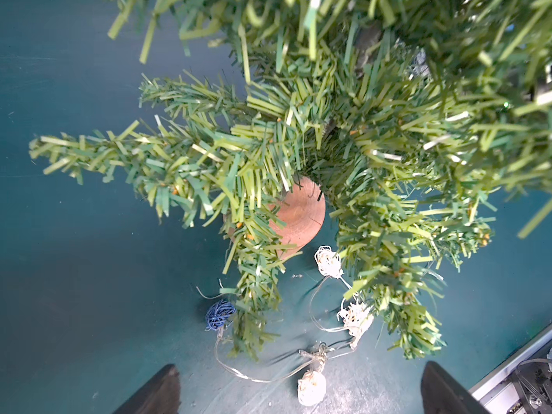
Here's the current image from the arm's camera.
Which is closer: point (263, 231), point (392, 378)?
point (263, 231)
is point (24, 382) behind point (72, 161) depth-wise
yes
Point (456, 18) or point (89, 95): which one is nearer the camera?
point (456, 18)
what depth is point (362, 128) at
about 12.8 centimeters
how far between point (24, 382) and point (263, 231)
about 23.2 centimeters
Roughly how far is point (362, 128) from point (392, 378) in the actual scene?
about 28.5 centimeters
